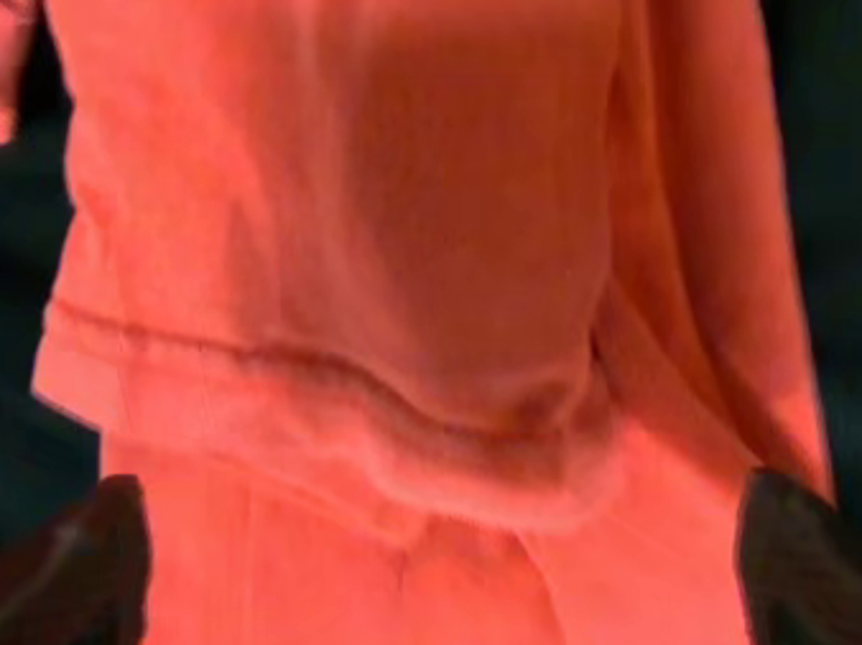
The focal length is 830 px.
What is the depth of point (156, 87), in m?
0.136
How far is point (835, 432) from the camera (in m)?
0.158
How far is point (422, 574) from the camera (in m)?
0.140
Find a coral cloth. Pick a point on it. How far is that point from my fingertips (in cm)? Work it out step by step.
Where the fingertips would meet: at (434, 539), depth ≈ 9.5 cm
Coral cloth: at (424, 345), depth ≈ 12.8 cm
Forward = object depth − fingertip depth = 12.8 − 9.5 = 3.3 cm
Right of the fingertips ≈ -0.2 cm
Down from the fingertips ≈ -1.8 cm
Straight-line distance = √(forward² + right² + down²) = √(3.3² + (-0.2)² + (-1.8)²) = 3.8 cm
